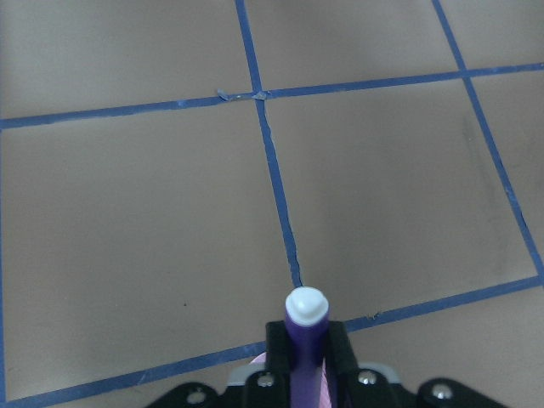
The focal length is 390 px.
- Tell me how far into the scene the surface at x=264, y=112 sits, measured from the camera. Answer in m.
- Around 0.399 metres.
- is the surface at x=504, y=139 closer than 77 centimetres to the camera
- Yes
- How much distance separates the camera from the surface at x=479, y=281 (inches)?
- Approximately 14.9 inches.
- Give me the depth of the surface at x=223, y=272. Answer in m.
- 0.346 metres, roughly.
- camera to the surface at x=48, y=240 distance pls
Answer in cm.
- Around 33.3 centimetres.
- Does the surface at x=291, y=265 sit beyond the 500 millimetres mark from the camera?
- No
